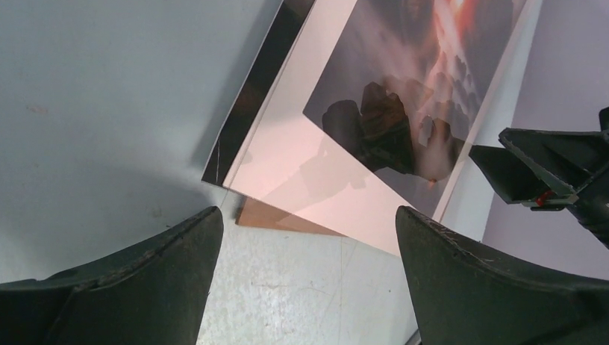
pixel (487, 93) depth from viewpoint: 14.9 in
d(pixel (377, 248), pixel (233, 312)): 6.0 in
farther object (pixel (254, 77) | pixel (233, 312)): pixel (233, 312)
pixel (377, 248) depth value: 11.4 in
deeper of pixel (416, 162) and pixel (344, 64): pixel (416, 162)
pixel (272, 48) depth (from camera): 5.8 in
